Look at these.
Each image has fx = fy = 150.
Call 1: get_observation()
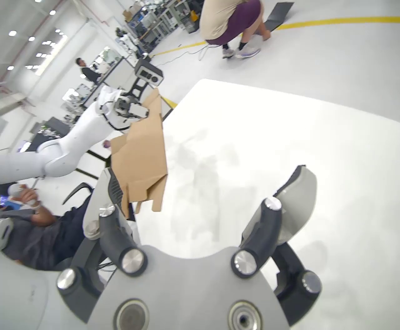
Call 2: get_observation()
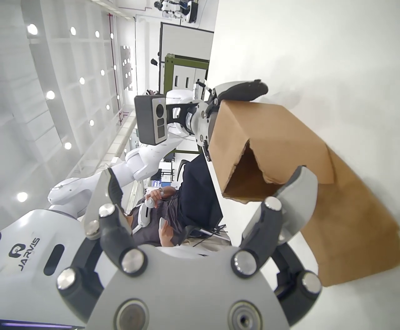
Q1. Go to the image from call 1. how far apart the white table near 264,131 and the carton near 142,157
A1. 29.5 centimeters

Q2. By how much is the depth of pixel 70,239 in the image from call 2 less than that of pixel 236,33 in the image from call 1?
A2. 107.4 centimeters

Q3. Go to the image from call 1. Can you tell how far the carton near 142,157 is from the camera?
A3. 26.3 centimeters

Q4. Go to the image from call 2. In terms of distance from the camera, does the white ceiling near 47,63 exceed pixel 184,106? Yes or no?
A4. yes

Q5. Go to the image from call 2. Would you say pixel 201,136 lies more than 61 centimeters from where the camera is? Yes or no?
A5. no

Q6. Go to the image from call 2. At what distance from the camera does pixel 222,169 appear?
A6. 16.4 centimeters

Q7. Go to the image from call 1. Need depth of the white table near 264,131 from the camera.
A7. 36.7 centimeters

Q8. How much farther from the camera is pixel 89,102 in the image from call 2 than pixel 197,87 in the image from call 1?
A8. 467.9 centimeters

